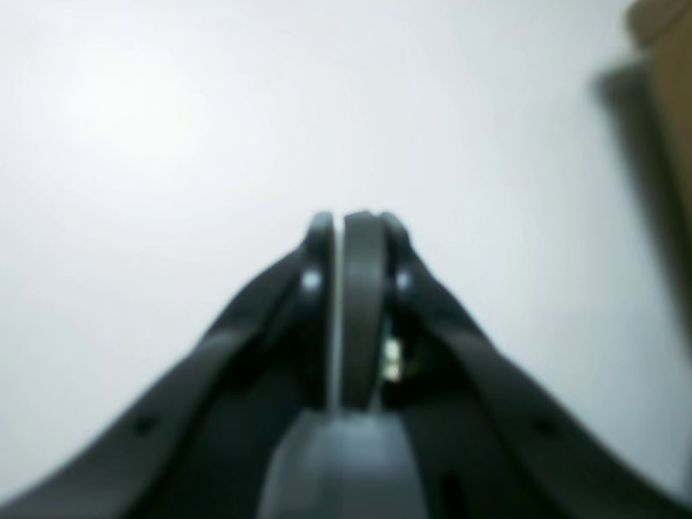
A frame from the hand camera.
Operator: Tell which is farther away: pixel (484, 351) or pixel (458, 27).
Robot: Pixel (458, 27)
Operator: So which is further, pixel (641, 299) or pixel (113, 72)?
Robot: Pixel (641, 299)
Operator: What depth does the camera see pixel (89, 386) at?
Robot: 11 cm
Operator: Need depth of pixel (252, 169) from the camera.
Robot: 11 cm
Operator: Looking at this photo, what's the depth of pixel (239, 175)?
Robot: 11 cm
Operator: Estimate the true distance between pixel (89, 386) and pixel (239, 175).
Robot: 6 cm
